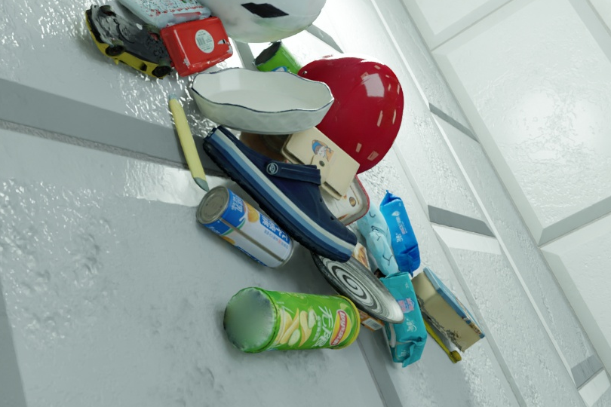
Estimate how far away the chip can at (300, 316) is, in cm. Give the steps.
Edge pixels: (223, 319), (360, 319)
True size across the view ≈ 16.7 cm
Apparent size = 360 − 223 = 137 px
Focal length ≈ 690 px
Depth = focal length × true size ÷ apparent size = 690 × 16.7 ÷ 137 = 84.1 cm
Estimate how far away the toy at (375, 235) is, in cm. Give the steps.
Edge pixels: (368, 209), (398, 272)
True size across the view ≈ 12.8 cm
Apparent size = √((398 − 368)² + (272 − 209)²) = 70 px
Depth = focal length × true size ÷ apparent size = 690 × 12.8 ÷ 70 = 126.2 cm
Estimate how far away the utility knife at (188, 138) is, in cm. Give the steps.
Edge pixels: (172, 97), (204, 191)
True size across the view ≈ 13.1 cm
Apparent size = √((204 − 172)² + (191 − 97)²) = 99 px
Depth = focal length × true size ÷ apparent size = 690 × 13.1 ÷ 99 = 91.3 cm
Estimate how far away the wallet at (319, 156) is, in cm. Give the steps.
Edge pixels: (288, 136), (350, 187)
True size across the view ≈ 11.6 cm
Apparent size = √((350 − 288)² + (187 − 136)²) = 80 px
Depth = focal length × true size ÷ apparent size = 690 × 11.6 ÷ 80 = 100.0 cm
